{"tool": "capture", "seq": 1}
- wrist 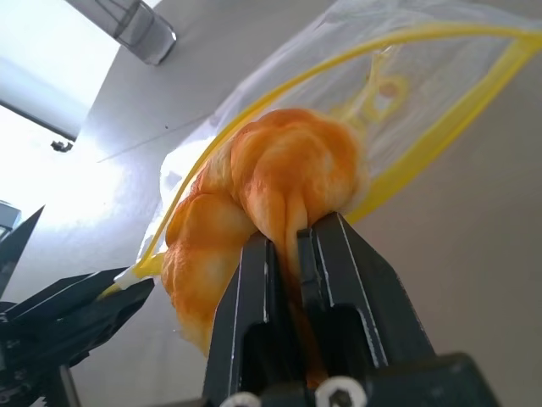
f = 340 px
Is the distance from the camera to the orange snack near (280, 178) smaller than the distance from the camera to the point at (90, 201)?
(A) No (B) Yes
B
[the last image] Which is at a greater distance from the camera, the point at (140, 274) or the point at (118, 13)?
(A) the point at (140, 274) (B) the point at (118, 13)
B
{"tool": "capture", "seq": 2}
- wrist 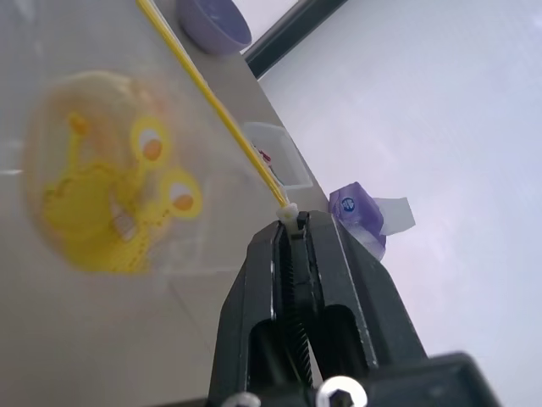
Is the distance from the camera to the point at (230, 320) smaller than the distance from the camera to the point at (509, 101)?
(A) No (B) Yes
B
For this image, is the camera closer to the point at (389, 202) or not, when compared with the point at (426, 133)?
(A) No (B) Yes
B
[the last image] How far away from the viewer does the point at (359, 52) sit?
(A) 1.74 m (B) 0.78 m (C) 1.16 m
B
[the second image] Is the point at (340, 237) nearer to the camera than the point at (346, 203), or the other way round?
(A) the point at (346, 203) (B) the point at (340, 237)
B
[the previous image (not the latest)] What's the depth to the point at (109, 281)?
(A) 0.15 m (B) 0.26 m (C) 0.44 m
A
